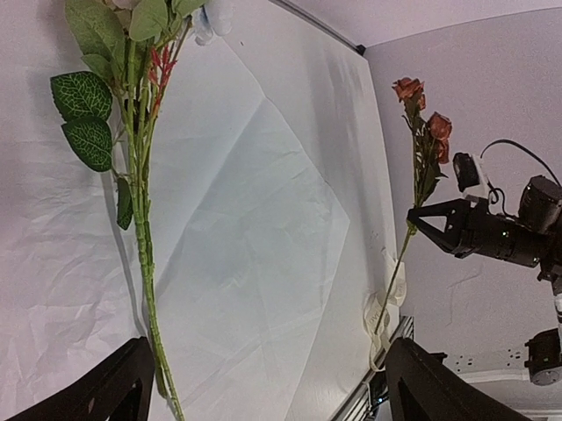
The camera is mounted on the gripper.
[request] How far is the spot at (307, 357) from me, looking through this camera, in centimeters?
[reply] Approx. 38.4 cm.
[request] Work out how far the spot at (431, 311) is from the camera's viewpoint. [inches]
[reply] Approx. 27.5 in.
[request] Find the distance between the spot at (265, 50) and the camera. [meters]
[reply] Approx. 0.361 m.
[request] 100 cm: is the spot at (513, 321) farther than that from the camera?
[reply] No.
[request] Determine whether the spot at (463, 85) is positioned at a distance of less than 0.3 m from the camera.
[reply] No.
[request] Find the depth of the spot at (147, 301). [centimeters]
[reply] Approx. 20.9 cm.
